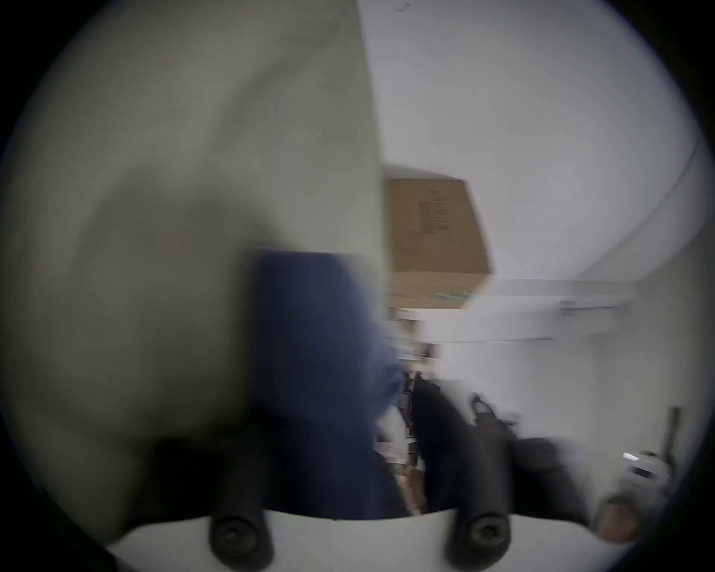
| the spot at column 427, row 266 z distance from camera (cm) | 88.3 |
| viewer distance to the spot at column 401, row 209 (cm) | 102.7 |
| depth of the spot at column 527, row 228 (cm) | 126.8 |
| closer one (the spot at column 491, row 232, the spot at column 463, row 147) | spot at column 463, row 147 |
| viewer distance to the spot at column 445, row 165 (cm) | 97.3 |
